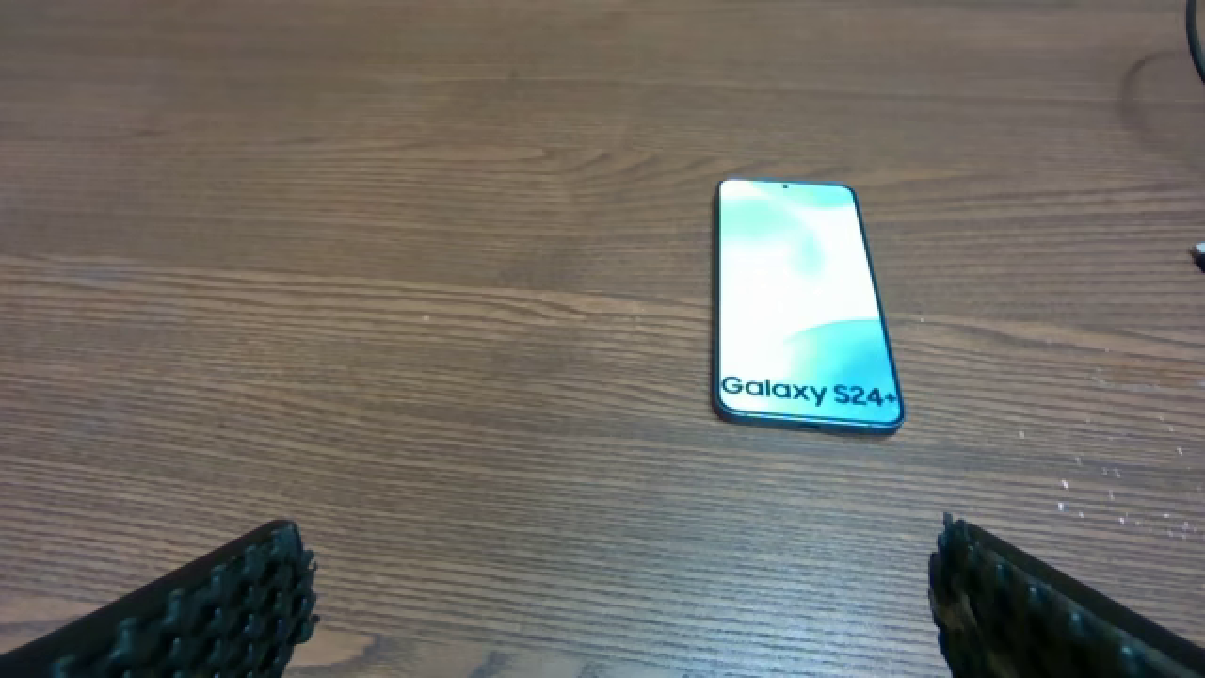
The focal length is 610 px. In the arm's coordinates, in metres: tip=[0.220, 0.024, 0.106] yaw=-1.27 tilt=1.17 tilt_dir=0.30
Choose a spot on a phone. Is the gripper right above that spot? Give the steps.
Phone: at (804, 366)
Where the gripper would land: below the image
Offset right in the image ~ 0.085 m
Offset up in the image ~ 0.123 m
Image right, in the arm's axes = (cos(yaw), sin(yaw)) = (cos(-1.27), sin(-1.27)) = (0.296, -0.955)
Image up, in the arm's axes = (-sin(yaw), cos(yaw)) = (0.955, 0.296)
Move = offset right * image right + offset up * image up = 0.085 * (0.296, -0.955) + 0.123 * (0.955, 0.296) = (0.143, -0.045) m
New position = tip + move = (0.220, 0.024) + (0.143, -0.045) = (0.363, -0.021) m
Length of the move = sqrt(0.143**2 + (-0.045)**2) = 0.150 m
Lined up (within 0.02 m)? 0.150 >= 0.02, so no
